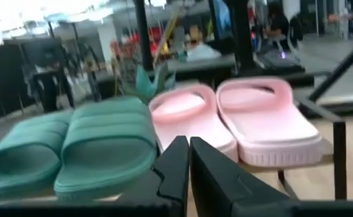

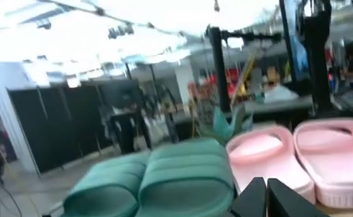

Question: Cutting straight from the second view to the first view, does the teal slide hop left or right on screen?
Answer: left

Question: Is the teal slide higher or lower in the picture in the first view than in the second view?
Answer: higher

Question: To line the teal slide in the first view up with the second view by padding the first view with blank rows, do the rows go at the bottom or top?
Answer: top

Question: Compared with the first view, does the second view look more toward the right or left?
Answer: left

